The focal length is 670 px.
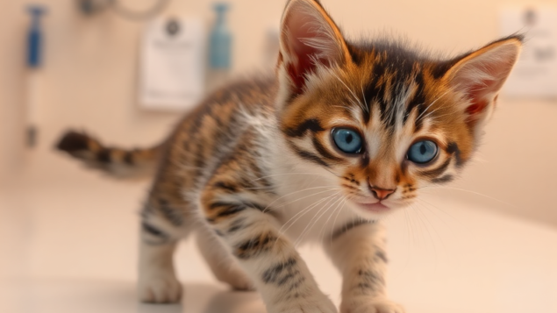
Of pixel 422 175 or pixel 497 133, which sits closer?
pixel 422 175

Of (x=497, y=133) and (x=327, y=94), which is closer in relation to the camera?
(x=327, y=94)

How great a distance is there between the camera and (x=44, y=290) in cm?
85

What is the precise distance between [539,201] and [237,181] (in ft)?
6.54

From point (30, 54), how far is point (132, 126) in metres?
0.43

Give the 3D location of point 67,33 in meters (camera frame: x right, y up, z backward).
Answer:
(-0.77, 0.45, -2.44)

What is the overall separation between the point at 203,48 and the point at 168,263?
1685mm

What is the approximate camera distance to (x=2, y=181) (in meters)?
2.43

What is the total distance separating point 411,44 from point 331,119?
1.11ft

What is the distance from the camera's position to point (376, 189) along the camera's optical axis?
634mm

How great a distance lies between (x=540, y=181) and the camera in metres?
2.44

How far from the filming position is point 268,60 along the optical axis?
2.48 m

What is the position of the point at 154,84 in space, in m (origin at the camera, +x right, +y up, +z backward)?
(-0.45, 0.26, -2.42)

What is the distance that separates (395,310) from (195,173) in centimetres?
31

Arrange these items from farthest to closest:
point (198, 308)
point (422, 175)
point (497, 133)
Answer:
1. point (497, 133)
2. point (198, 308)
3. point (422, 175)

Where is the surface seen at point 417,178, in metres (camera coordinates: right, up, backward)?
(0.14, -0.02, -0.66)

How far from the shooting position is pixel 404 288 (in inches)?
35.6

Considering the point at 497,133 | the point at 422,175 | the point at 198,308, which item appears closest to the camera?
the point at 422,175

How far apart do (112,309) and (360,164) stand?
34 cm

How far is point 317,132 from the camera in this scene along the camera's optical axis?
67 cm

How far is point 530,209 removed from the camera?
2.46 meters

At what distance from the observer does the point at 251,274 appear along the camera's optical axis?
2.27ft

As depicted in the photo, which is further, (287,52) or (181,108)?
(181,108)
